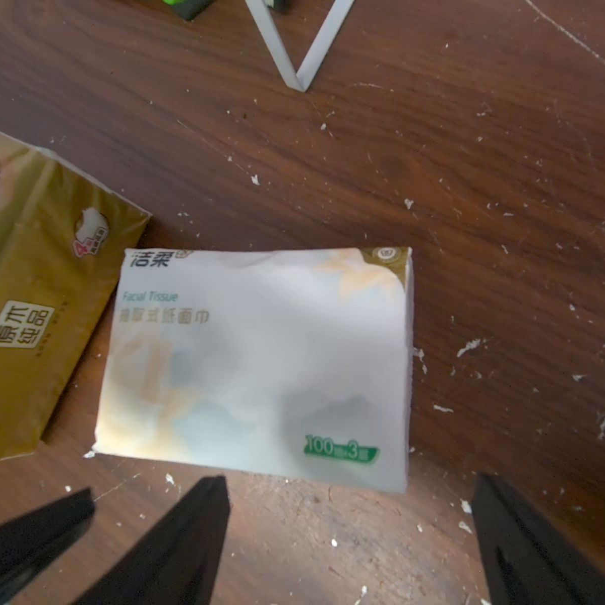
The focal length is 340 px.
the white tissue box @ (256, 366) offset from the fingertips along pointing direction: 5.0 cm
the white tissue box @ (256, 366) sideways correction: Left 3.7 cm
